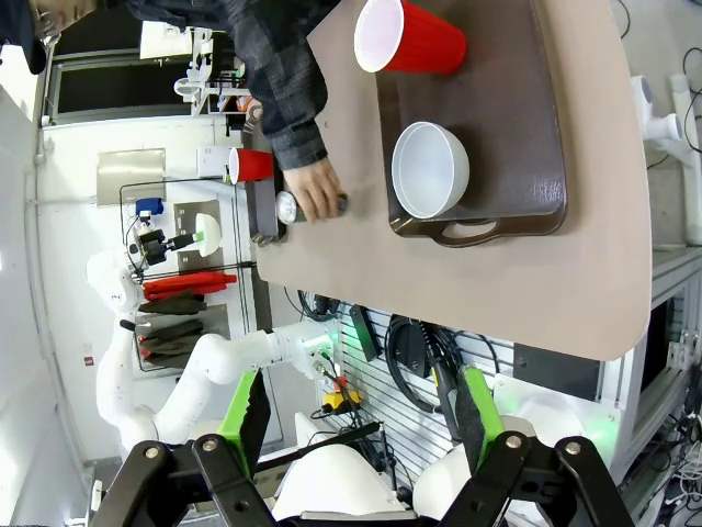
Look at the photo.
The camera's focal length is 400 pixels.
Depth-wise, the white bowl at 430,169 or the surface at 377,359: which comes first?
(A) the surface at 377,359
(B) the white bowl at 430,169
B

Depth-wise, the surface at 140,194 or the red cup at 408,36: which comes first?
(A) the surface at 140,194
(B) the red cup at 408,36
B

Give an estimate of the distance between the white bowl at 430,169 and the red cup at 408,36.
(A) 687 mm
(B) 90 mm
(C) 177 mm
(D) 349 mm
C

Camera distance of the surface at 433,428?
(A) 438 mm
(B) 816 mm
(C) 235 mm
B

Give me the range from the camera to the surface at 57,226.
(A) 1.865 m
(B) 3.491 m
B

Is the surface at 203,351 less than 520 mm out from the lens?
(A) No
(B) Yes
A

